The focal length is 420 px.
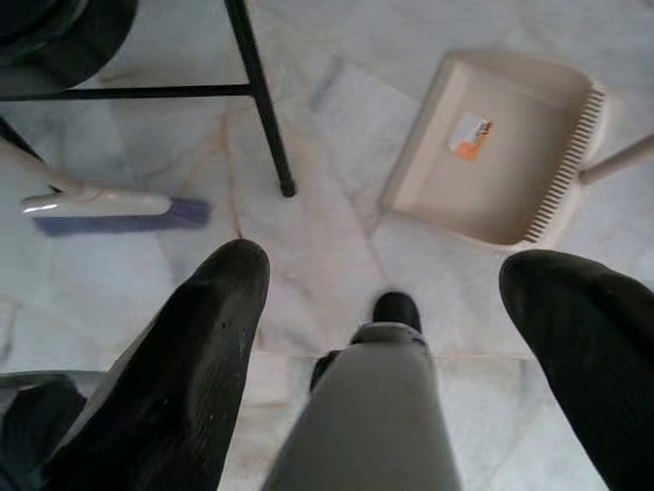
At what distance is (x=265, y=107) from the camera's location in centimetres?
50.7

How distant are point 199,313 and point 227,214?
0.632m

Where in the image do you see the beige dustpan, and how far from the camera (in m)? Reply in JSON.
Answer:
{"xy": [491, 153], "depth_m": 0.604}

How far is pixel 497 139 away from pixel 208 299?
62.1 centimetres

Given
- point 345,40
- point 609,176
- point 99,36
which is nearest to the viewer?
point 99,36

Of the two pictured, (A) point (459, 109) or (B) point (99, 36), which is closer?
(B) point (99, 36)

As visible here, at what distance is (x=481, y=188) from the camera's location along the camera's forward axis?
0.604 metres

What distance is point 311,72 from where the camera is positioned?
0.666 metres

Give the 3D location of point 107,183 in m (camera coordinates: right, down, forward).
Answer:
(-0.389, -0.109, 0.720)

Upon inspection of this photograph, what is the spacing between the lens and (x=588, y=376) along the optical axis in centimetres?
7.1

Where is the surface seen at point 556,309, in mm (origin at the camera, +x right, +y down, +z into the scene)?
(44, 12, 79)

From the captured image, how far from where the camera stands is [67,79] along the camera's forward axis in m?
0.270

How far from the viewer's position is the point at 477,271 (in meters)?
0.613

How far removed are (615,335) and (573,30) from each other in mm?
719

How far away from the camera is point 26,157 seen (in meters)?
0.408

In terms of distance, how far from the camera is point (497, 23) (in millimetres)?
624

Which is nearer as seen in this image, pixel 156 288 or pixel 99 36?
pixel 99 36

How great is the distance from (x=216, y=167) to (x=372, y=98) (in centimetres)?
27.8
